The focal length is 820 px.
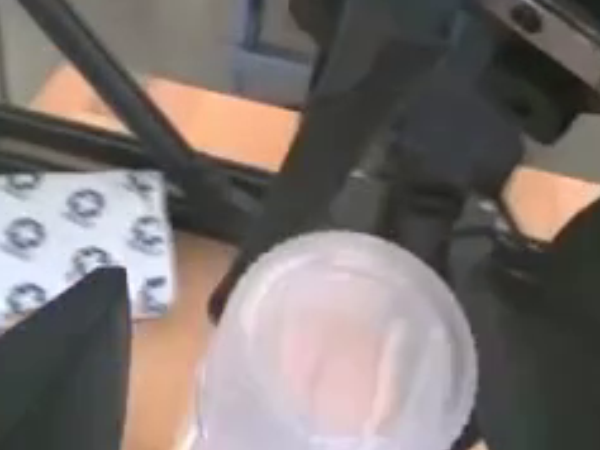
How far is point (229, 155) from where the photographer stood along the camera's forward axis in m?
0.684

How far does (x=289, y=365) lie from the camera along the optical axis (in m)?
0.103

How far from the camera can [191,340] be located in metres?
0.541

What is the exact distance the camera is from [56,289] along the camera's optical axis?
51.5cm

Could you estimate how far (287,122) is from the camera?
0.732m

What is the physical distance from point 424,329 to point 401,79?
51 millimetres

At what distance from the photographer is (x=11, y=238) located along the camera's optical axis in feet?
1.721

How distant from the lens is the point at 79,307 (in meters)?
0.090

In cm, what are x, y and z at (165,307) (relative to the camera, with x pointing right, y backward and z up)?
(-8.9, -53.6, -5.4)

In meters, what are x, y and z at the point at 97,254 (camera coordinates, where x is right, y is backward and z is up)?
(-0.134, -0.531, -0.019)

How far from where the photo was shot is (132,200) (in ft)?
1.832

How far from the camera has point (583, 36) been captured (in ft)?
0.489

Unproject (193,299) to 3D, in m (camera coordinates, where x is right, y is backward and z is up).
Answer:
(-0.075, -0.567, -0.051)
